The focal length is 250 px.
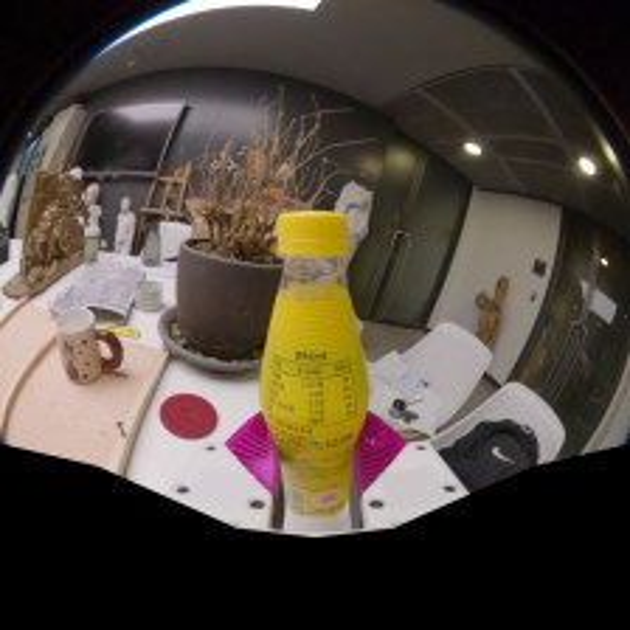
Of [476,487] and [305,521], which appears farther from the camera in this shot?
[476,487]

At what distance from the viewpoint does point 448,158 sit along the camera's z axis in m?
2.65

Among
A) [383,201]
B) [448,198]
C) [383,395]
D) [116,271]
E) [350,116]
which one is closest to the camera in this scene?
[116,271]

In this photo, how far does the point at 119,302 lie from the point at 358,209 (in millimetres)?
2046

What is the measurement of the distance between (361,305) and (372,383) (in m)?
2.40

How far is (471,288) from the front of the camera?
3.17 m

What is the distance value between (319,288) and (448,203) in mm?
3983

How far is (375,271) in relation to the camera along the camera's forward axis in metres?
3.22

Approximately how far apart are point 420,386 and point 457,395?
0.21m

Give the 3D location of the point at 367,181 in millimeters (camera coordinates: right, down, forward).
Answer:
(598, -1542, 2520)

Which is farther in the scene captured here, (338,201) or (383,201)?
(383,201)

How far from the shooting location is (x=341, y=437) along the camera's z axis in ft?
0.33

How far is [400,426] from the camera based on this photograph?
2.635 ft

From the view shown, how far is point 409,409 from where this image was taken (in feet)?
2.98

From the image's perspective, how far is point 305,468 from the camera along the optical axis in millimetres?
108

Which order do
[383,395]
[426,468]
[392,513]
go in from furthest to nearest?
[383,395]
[426,468]
[392,513]

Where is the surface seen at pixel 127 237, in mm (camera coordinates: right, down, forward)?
(-1834, -749, 1782)

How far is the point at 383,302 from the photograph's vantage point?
135.68 inches

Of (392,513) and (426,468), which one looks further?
(426,468)

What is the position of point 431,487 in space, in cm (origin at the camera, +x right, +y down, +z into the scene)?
(4.2, 6.3, 6.4)

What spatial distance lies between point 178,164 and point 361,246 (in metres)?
2.38

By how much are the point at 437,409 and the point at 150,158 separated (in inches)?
119.78

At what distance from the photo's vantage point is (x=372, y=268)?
319.6 centimetres
